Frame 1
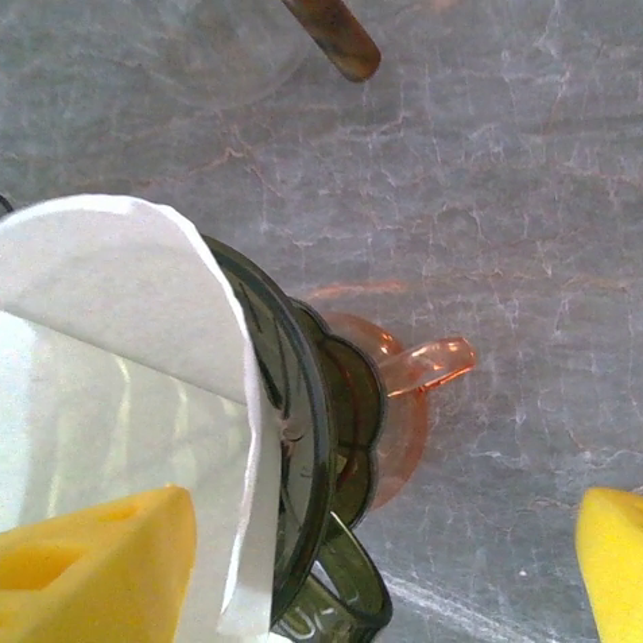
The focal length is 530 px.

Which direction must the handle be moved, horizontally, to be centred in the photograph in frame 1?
left

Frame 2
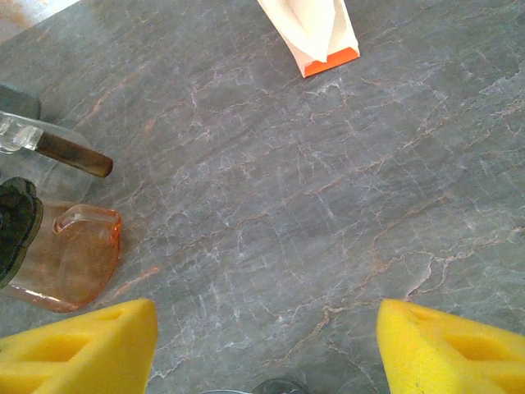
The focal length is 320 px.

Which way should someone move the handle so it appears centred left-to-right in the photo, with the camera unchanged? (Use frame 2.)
right

